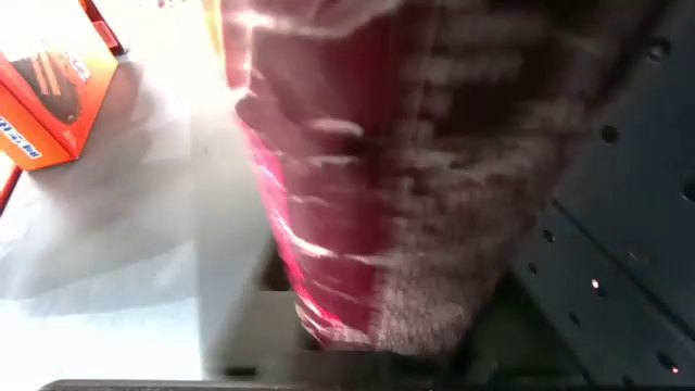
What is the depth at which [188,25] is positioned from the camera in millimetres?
442

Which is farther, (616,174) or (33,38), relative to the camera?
(33,38)

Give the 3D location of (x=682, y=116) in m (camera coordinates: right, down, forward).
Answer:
(0.086, -0.021, 0.090)

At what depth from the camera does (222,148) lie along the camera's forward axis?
0.271 m

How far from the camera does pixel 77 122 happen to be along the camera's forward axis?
0.959 feet

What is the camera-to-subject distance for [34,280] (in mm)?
212

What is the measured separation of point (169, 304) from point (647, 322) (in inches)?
8.14

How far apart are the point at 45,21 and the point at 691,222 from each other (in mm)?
419

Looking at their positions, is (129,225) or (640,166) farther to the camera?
(129,225)

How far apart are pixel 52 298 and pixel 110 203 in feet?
0.229

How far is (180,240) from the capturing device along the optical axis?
0.711ft

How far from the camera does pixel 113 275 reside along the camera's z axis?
206 mm

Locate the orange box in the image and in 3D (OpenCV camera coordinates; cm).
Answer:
(43,98), at (-22.5, -7.4, 26.1)

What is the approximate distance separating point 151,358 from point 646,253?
0.207 m

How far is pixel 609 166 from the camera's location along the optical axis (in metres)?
0.112

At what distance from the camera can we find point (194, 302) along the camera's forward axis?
0.617 ft

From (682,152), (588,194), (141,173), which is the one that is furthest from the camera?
(141,173)

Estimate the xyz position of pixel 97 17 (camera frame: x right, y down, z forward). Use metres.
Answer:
(-0.265, -0.192, 0.373)
